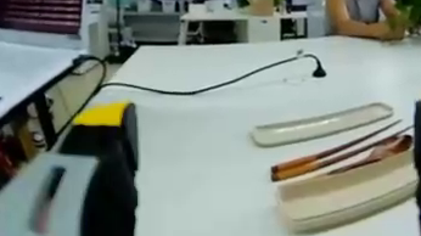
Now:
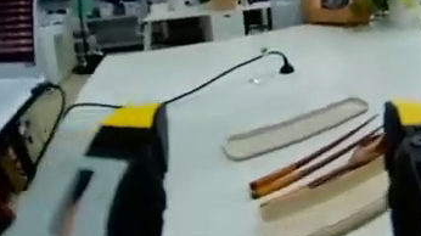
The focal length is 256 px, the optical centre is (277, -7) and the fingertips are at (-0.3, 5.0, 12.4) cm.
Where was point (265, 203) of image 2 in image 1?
[284, 186]
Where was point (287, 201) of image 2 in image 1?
[305, 185]
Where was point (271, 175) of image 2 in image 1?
[293, 162]
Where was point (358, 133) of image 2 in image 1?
[380, 134]
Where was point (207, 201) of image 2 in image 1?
[228, 180]
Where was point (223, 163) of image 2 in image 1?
[249, 148]
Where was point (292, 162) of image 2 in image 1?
[314, 153]
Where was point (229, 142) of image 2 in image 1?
[257, 131]
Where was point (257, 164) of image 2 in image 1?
[281, 152]
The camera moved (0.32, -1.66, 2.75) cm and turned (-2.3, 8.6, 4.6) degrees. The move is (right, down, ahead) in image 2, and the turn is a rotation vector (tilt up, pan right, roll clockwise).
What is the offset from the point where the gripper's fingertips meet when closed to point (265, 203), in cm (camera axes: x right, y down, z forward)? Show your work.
Same point in image 1: (284, 186)
Lens distortion: too large to triangulate
Depth by eye ~ 18.8 cm
Right of the camera ~ -1.2 cm
Down from the camera ~ 20.7 cm
From the fingertips = (right, down, depth) - fingertips = (-1.2, 20.7, 18.8) - (-0.3, 5.0, 12.4) = (-0.9, 15.7, 6.4) cm
Would closing now pinch that exact spot? no
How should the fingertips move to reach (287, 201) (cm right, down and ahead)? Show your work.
Same point in image 1: (305, 185)
Lens distortion: too large to triangulate
Depth by eye ~ 18.3 cm
Right of the camera ~ 1.0 cm
Down from the camera ~ 19.8 cm
From the fingertips = (right, down, depth) - fingertips = (1.0, 19.8, 18.3) - (-0.3, 5.0, 12.4) = (1.3, 14.8, 5.9) cm
Would closing now pinch that exact spot? no
